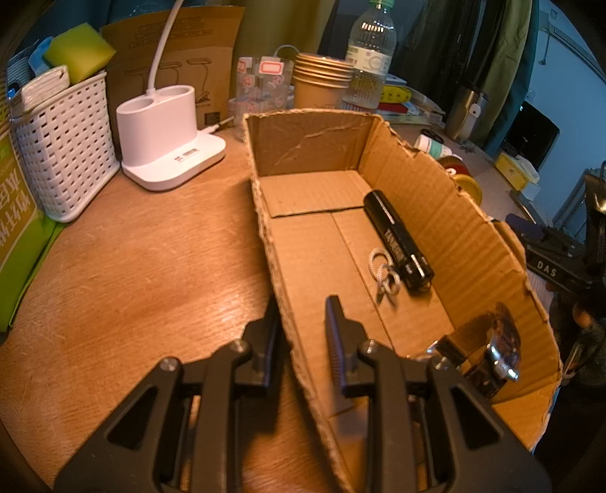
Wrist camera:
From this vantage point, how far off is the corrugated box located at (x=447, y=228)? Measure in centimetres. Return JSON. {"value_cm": 13.9}
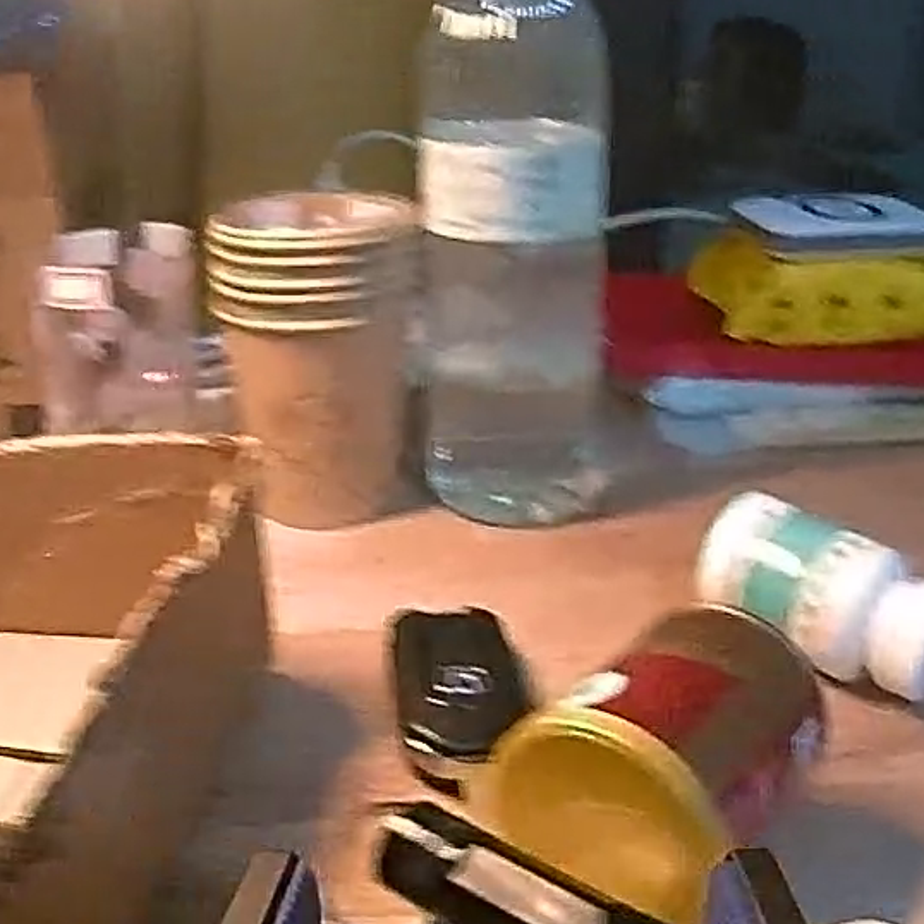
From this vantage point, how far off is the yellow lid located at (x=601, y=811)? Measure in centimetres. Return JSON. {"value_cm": 21.6}
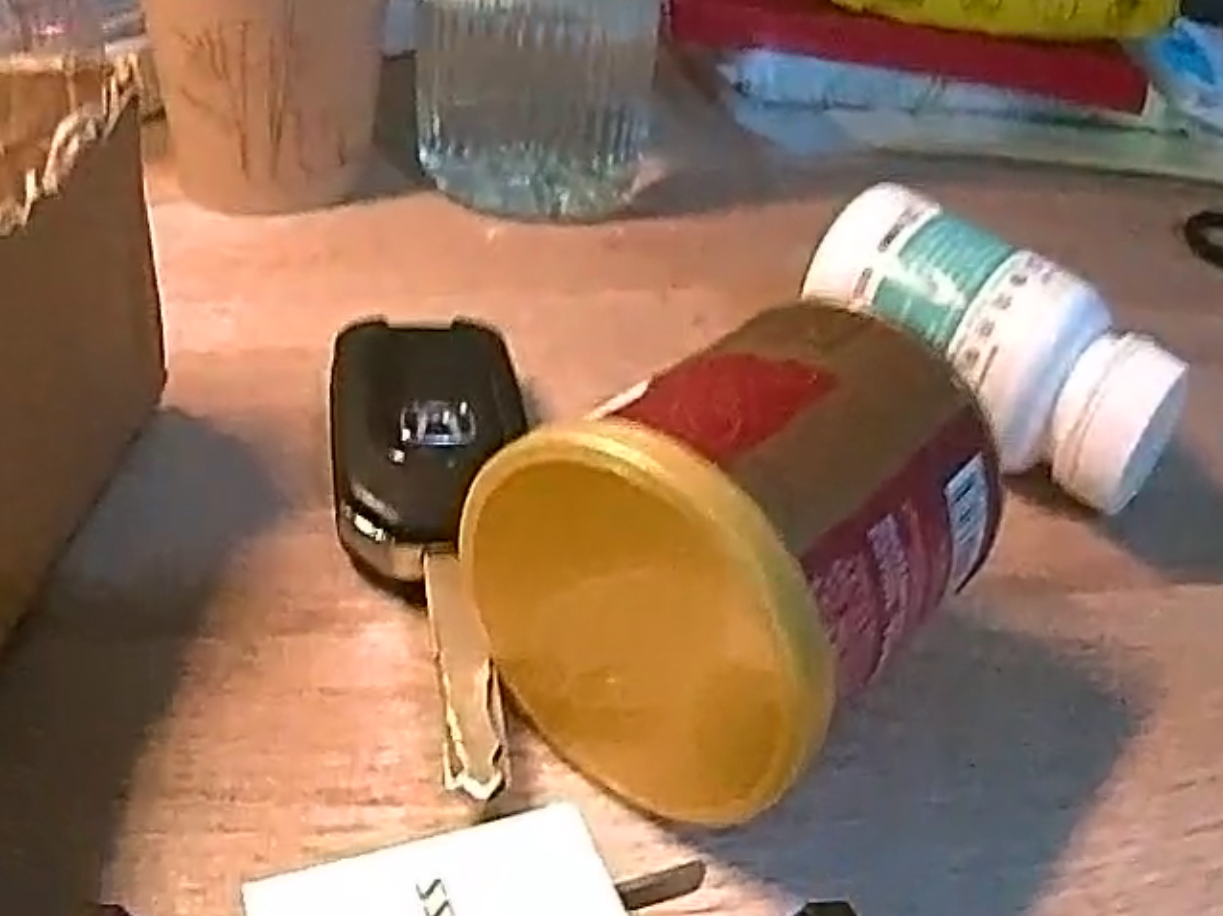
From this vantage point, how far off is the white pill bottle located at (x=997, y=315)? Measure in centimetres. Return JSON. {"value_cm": 20.0}
